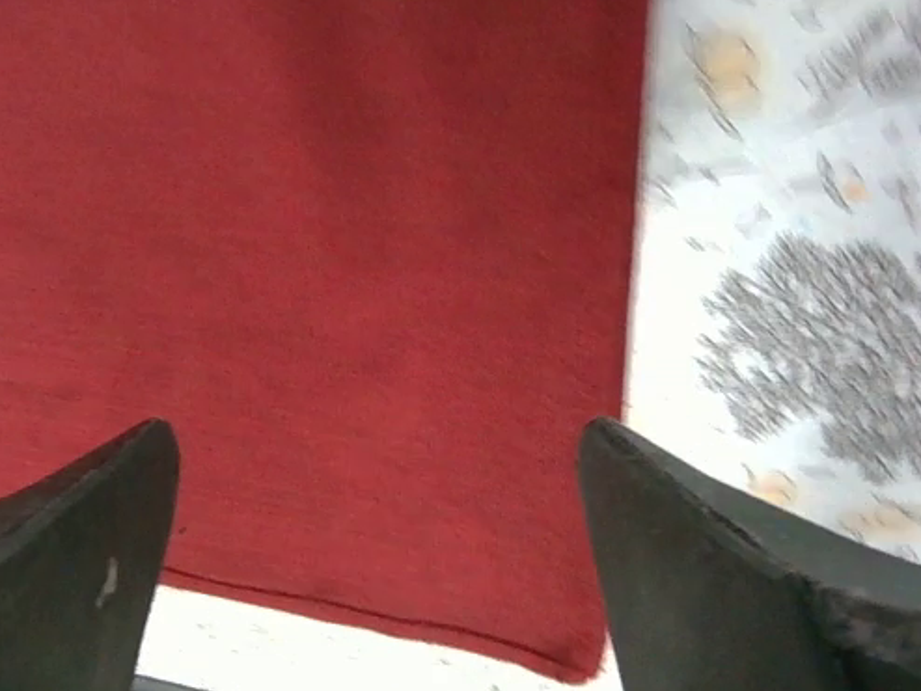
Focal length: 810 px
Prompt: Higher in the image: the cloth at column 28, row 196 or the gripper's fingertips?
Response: In the image, the cloth at column 28, row 196 appears higher than the gripper's fingertips.

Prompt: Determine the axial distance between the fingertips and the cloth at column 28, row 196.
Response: 4.5 in in the pointing direction.

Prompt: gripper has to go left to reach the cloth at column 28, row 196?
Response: Yes.

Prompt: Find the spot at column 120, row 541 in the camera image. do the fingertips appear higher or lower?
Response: In the camera image, the fingertips appear higher than the spot at column 120, row 541.

